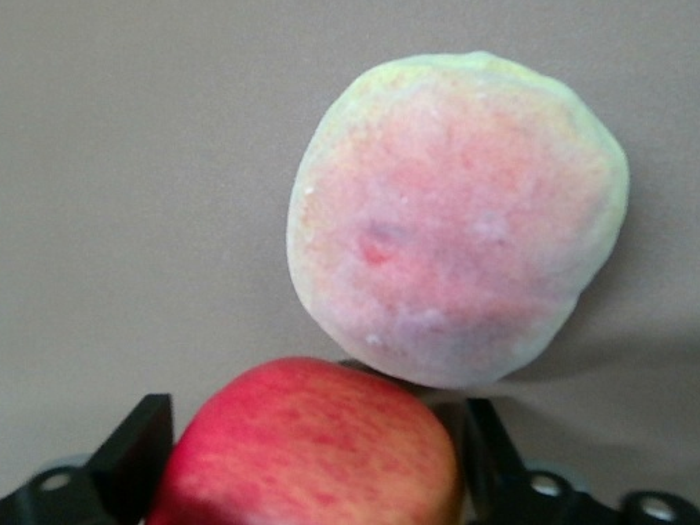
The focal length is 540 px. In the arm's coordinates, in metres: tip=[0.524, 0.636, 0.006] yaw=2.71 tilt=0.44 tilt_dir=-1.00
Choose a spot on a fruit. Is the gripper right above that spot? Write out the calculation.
Fruit: at (309, 453)
Going straight down, the gripper lands at: (323, 412)
Gap right in the picture ≈ 0.018 m (as if seen from straight overhead; perspective puts the point's pixel left of the landing spot)
Gap up in the picture ≈ 0.003 m
Picture right, in the arm's axes = (cos(yaw), sin(yaw)) = (cos(2.71), sin(2.71)) = (-0.908, 0.418)
Picture up, in the arm's axes = (-sin(yaw), cos(yaw)) = (-0.418, -0.908)
Move = gap right * picture right + gap up * picture up = 0.018 * (-0.908, 0.418) + 0.003 * (-0.418, -0.908) = (-0.018, 0.005) m
New position = tip + move = (0.524, 0.636) + (-0.018, 0.005) = (0.506, 0.641) m
Distance to move = sqrt((-0.018)^2 + 0.005^2) = 0.019 m
Lined up (within 0.02 m)? 0.019 < 0.02, so yes
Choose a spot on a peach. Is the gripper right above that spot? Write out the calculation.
Peach: at (460, 194)
Going straight down, the gripper lands at: (323, 412)
Gap right in the picture ≈ 0.056 m
Gap up in the picture ≈ 0.055 m
Picture right, in the arm's axes = (cos(yaw), sin(yaw)) = (cos(2.71), sin(2.71)) = (-0.908, 0.418)
Picture up, in the arm's axes = (-sin(yaw), cos(yaw)) = (-0.418, -0.908)
Move = gap right * picture right + gap up * picture up = 0.056 * (-0.908, 0.418) + 0.055 * (-0.418, -0.908) = (-0.074, -0.027) m
New position = tip + move = (0.524, 0.636) + (-0.074, -0.027) = (0.450, 0.609) m
Distance to move = sqrt((-0.074)^2 + (-0.027)^2) = 0.079 m
Lined up (within 0.02 m)? 0.079 >= 0.02, so no
